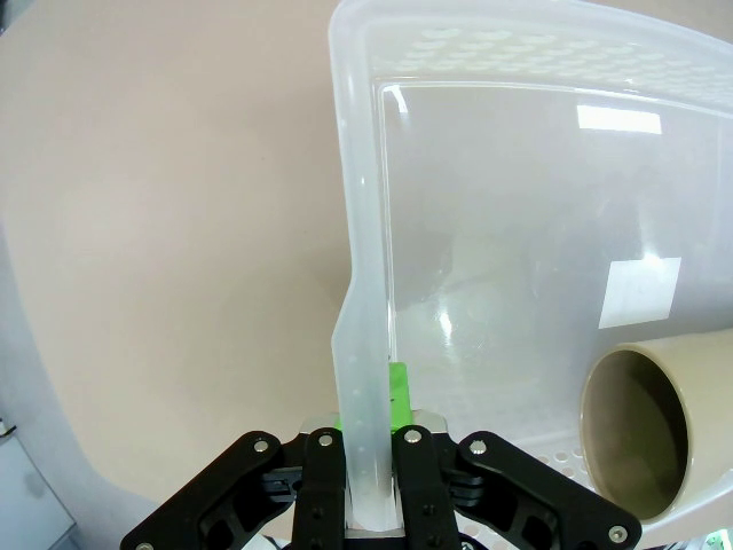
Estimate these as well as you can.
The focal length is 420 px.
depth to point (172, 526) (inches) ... 2.8
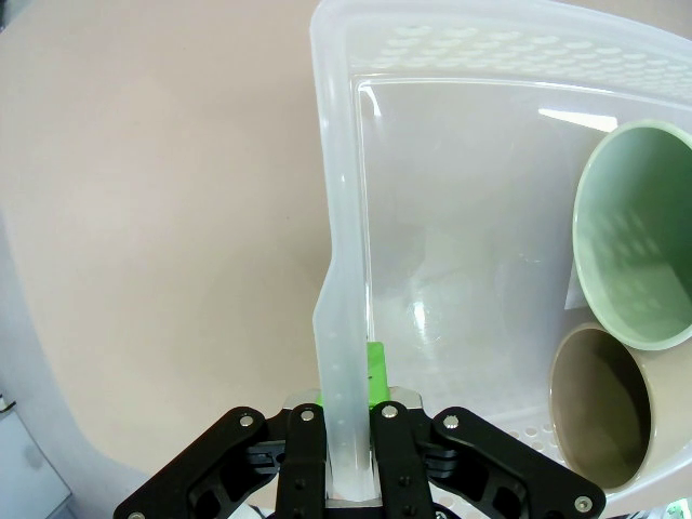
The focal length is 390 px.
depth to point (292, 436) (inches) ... 3.9
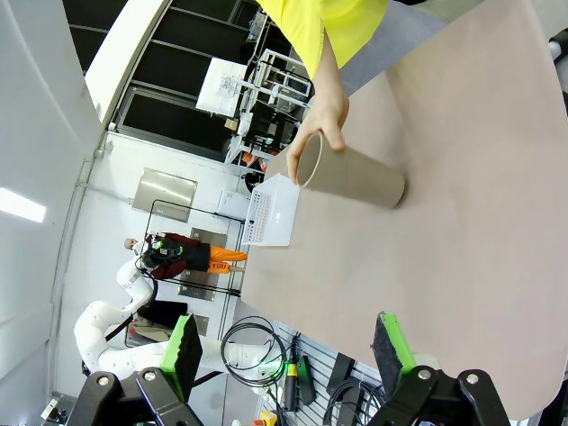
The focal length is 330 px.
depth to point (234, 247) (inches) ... 176.4
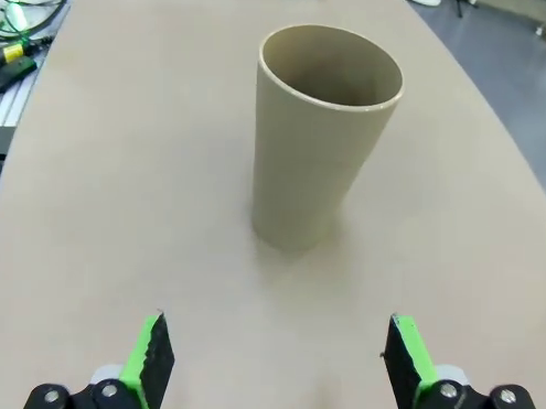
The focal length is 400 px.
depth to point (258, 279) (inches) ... 12.0
